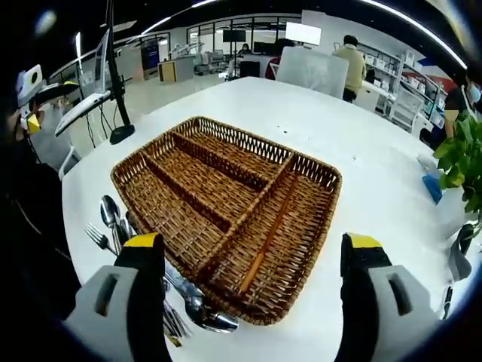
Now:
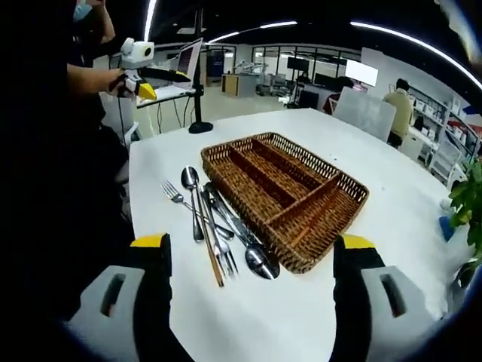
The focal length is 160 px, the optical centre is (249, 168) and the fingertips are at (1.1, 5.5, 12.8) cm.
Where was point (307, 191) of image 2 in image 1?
[252, 193]
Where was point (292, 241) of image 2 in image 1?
[243, 280]
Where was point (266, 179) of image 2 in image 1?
[187, 193]
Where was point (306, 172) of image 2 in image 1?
[244, 165]
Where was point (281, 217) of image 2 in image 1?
[220, 249]
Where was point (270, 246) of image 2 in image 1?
[212, 300]
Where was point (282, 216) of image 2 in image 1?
[221, 247]
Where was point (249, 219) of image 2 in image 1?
[180, 261]
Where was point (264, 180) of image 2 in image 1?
[186, 195]
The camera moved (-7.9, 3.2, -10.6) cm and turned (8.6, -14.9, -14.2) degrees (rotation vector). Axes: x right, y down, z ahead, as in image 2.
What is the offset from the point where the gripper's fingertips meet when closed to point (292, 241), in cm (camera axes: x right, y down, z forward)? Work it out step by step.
In image 1: (243, 280)
Lens distortion: too large to triangulate
Estimated depth ≈ 24.6 cm
Right of the camera ≈ 7.5 cm
Down from the camera ≈ 12.6 cm
From the fingertips = (right, down, depth) - fingertips = (7.5, 12.6, 24.6) - (1.1, 5.5, 12.8) = (6.4, 7.1, 11.8) cm
Would closing now pinch that exact spot? no
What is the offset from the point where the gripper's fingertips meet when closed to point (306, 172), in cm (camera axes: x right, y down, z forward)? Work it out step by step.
In image 1: (244, 165)
Lens distortion: too large to triangulate
Estimated depth ≈ 34.6 cm
Right of the camera ≈ 12.9 cm
Down from the camera ≈ 0.9 cm
From the fingertips = (right, down, depth) - fingertips = (12.9, 0.9, 34.6) - (1.1, 5.5, 12.8) = (11.8, -4.6, 21.8) cm
Would closing now pinch that exact spot? no
